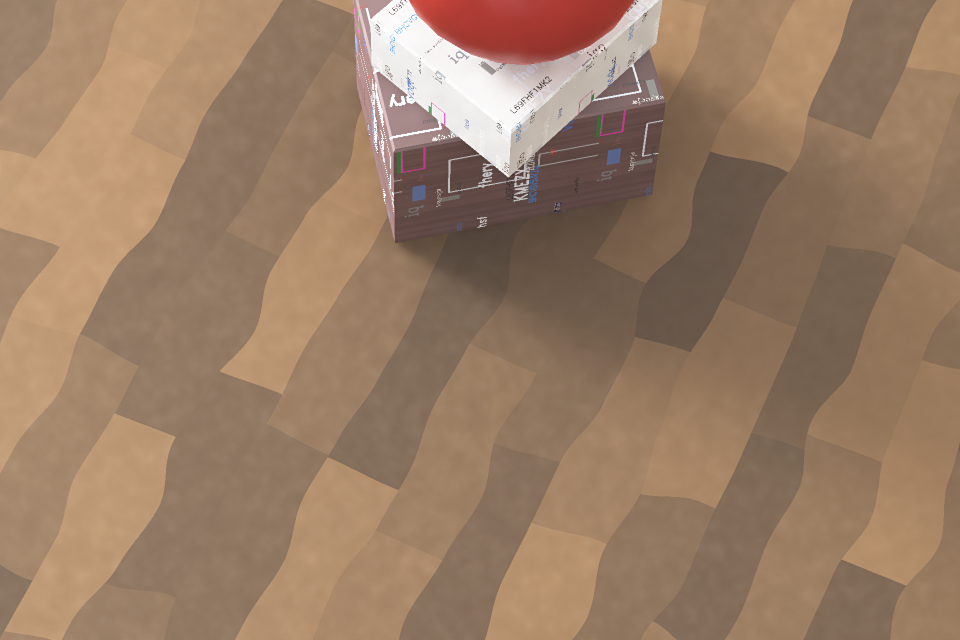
camera-to-point x=953, y=454 distance (centimetres) = 84.8
measured depth of point x=409, y=231 (centimetres) = 87.4
point x=382, y=157 distance to camera (centimetres) = 86.5
point x=451, y=110 depth estimate (centimetres) = 82.0
range point x=382, y=157 to point x=409, y=231 (centimetres) = 2.7
Distance (point x=451, y=110, point x=463, y=108) (centimetres) = 0.8
range to point x=463, y=108 (centimetres) = 81.3
